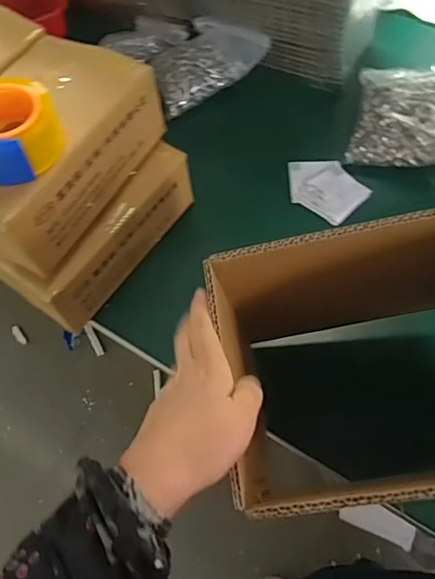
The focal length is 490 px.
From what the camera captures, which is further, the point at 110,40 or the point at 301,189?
the point at 110,40

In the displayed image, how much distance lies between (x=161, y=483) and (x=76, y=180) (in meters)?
0.363

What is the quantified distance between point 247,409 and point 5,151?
1.101 ft

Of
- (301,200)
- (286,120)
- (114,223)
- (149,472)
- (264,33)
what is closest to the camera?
(149,472)

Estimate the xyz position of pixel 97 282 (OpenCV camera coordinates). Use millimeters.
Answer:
(-155, -13, 634)

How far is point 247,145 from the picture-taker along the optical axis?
1.057 meters

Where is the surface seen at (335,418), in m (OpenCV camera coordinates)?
(0.166, 0.178, 0.731)

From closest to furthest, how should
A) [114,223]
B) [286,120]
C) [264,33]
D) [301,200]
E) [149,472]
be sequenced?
[149,472], [114,223], [301,200], [264,33], [286,120]

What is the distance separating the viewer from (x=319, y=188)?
0.751 m

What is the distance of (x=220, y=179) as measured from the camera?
3.637 feet

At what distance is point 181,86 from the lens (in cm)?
82.3

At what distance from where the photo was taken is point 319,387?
2.444ft

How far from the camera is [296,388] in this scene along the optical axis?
0.760 m

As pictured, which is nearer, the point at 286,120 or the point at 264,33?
the point at 264,33

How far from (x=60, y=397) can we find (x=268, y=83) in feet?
3.409

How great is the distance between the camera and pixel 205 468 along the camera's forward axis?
28.2 centimetres

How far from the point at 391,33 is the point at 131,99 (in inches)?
26.56

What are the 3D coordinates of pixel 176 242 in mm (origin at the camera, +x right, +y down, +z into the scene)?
(-97, -117, 1158)

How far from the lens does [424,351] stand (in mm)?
651

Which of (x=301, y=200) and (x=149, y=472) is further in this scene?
(x=301, y=200)

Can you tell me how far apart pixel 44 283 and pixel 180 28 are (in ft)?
1.955

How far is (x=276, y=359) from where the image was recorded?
0.775 metres

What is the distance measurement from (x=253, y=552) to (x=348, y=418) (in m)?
0.670
